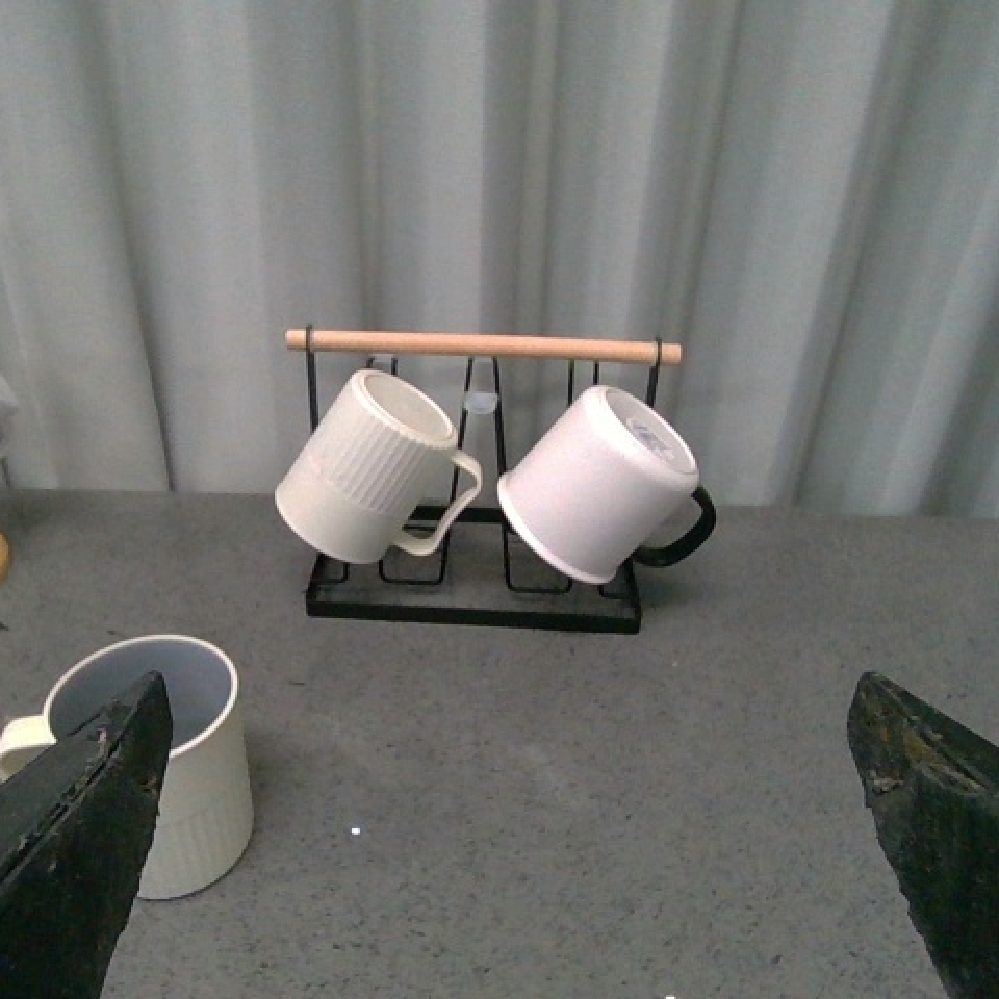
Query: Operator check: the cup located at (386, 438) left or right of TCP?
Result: Left
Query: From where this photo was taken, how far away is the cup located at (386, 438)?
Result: 47.6 centimeters
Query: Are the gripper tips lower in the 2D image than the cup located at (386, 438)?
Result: Yes
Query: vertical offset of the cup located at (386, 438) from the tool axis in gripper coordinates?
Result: Down by 13.3 centimeters
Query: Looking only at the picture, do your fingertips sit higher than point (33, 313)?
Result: No
